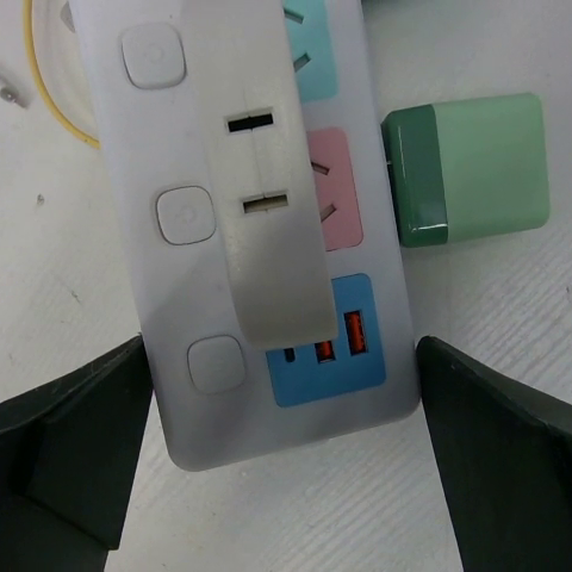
(1) I want to know how far the green adapter at (466, 160) is from the white power strip at (196, 166).
A: 47 millimeters
B: 75 millimeters
Solution: B: 75 millimeters
